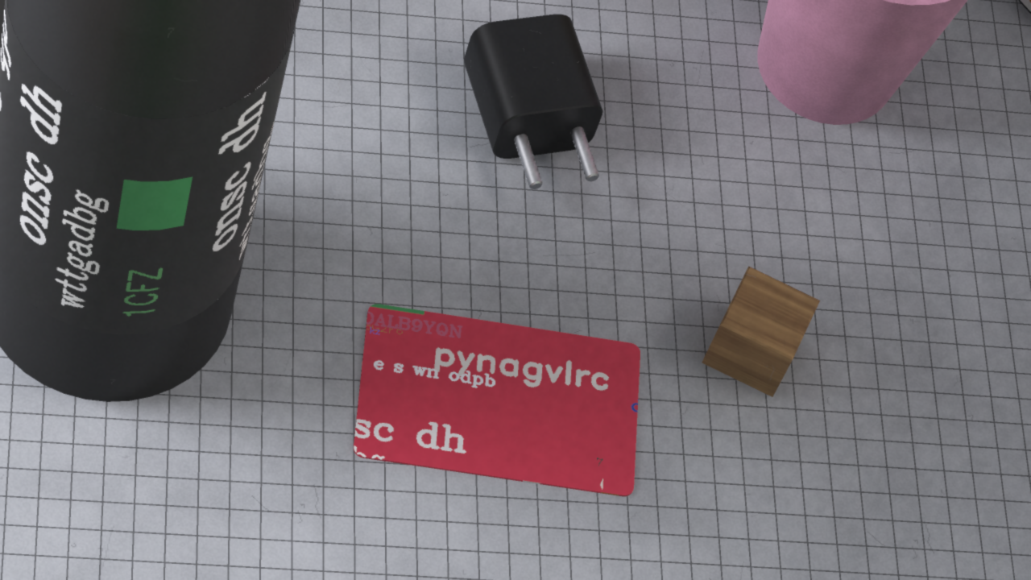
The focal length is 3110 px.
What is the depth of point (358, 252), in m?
0.97
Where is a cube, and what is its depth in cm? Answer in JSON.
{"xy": [760, 331], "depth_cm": 95.0}
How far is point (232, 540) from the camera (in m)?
0.91
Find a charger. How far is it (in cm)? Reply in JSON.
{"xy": [534, 90], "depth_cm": 98.0}
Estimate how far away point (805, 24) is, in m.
0.98
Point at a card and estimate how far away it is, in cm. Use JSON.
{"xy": [498, 400], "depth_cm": 94.8}
